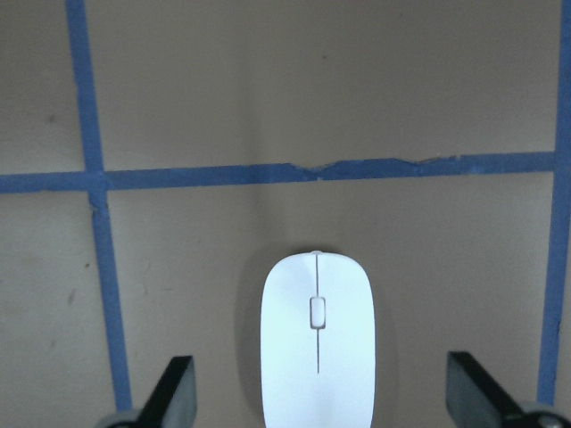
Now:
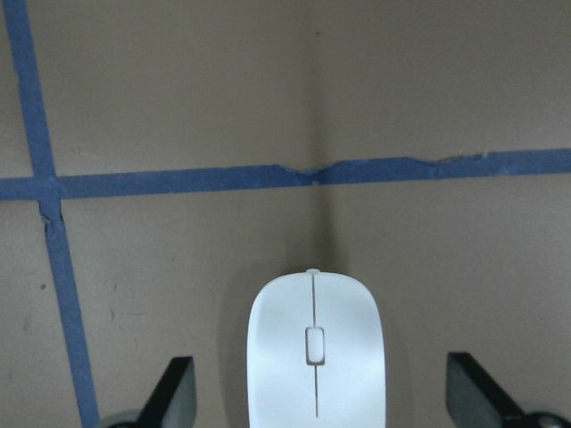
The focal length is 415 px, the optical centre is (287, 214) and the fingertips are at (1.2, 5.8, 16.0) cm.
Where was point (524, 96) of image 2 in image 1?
[489, 110]
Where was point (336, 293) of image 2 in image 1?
[336, 270]
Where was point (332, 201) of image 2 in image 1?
[333, 194]
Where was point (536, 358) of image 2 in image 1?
[502, 328]
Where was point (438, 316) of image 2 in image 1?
[420, 293]
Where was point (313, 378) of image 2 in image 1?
[316, 340]
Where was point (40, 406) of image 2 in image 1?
[78, 371]
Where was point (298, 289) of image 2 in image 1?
[304, 266]
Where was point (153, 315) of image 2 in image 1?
[180, 290]
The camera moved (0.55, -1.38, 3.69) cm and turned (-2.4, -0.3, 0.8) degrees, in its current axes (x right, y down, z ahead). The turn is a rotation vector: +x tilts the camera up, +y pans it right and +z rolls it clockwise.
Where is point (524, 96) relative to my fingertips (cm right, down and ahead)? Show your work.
Match in image 1: (489, 110)
Lens distortion: small
Without the rotation = (489, 110) rotated by (2.4, 0.3, -0.8) degrees = (492, 88)
Parallax in x = 492 - 524 = -32 px
Pixels from centre = 492 - 287 = 205 px
Depth = (focal length * move right - pixels from centre * move ahead) / parallax = (415 * 0.55 - 205 * 3.69) / (-32) = (228.25 - 756.45) / (-32) = -528.2 / (-32) = 16.5 cm
Right of the camera = (x - centre x) * depth / focal length = (524 - 287) * 16.5 / 415 = 9.4 cm
Down from the camera = (y - centre y) * depth / focal length = (96 - 214) * 16.5 / 415 = -4.7 cm
From the fingertips = (right, down, depth) - fingertips = (9.4, -4.7, 16.5) - (1.2, 5.8, 16.0) = (8.2, -10.5, 0.5) cm
Between the fingers? no
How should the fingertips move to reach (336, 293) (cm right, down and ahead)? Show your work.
Match in image 1: (336, 270)
Lens distortion: small
Without the rotation = (336, 270) rotated by (2.4, 0.3, -0.8) degrees = (339, 252)
Parallax in y = 252 - 293 = -41 px
Pixels from centre = 252 - 214 = 38 px
Depth = (focal length * move down - pixels from centre * move ahead) / parallax = (415 * (-1.38) - 38 * 3.69) / (-41) = (-572.7 - 140.22) / (-41) = -712.92 / (-41) = 17.4 cm
Right of the camera = (x - centre x) * depth / focal length = (336 - 287) * 17.4 / 415 = 2.1 cm
Down from the camera = (y - centre y) * depth / focal length = (293 - 214) * 17.4 / 415 = 3.3 cm
From the fingertips = (right, down, depth) - fingertips = (2.1, 3.3, 17.4) - (1.2, 5.8, 16.0) = (0.9, -2.5, 1.4) cm
Between the fingers? no
